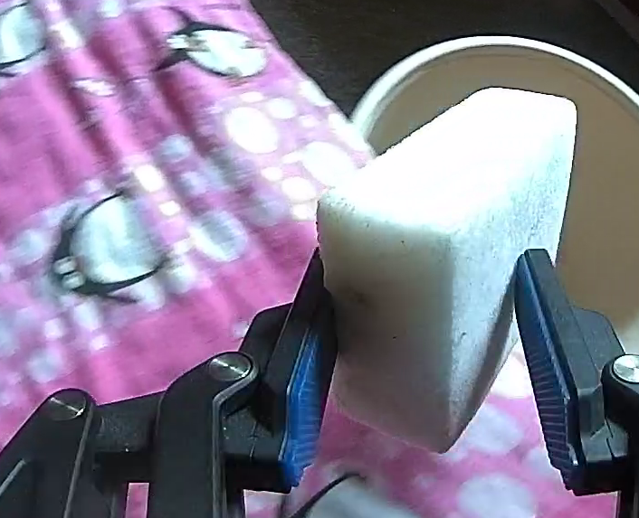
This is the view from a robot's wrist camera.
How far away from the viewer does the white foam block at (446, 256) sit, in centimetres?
8.5 centimetres
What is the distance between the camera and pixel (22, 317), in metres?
0.212 metres
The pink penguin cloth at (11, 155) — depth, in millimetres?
233 millimetres
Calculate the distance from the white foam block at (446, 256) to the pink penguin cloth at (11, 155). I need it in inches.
8.9 inches
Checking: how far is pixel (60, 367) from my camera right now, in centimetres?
20.7 centimetres
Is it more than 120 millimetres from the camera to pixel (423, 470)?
yes
